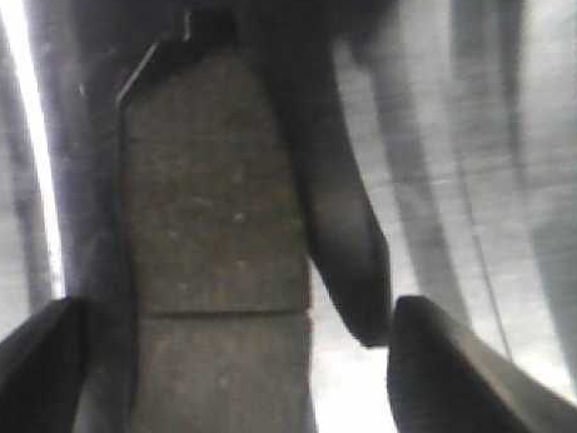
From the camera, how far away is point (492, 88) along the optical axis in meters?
0.139

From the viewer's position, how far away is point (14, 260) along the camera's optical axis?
13.0cm

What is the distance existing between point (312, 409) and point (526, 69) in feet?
0.290

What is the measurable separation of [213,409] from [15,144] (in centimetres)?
6.8

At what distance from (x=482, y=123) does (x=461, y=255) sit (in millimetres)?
30

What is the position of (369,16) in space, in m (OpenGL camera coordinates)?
(0.018, 0.043, -0.134)

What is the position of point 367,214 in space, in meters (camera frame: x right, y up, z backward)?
(0.017, 0.000, -0.137)

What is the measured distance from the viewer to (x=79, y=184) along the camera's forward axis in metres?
0.125

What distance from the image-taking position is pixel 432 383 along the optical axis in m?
0.103

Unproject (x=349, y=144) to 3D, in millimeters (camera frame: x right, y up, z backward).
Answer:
(13, 16, -134)

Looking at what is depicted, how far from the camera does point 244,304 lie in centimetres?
12.2

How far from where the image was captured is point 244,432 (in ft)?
0.415

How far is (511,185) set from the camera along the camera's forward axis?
0.469ft

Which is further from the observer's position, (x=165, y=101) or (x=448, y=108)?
(x=448, y=108)

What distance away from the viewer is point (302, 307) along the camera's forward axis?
126 millimetres

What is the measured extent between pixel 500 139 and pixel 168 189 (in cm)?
7.4

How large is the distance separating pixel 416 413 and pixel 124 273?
6.3 centimetres

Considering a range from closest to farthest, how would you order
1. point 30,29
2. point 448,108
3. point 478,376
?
point 478,376 → point 30,29 → point 448,108

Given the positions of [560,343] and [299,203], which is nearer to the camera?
[299,203]

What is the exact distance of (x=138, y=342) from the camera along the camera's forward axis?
0.124 m

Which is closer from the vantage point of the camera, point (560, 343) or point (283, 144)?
point (283, 144)

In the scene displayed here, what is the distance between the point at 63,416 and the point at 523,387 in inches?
2.92

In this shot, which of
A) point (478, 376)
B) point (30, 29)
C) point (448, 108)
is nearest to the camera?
point (478, 376)
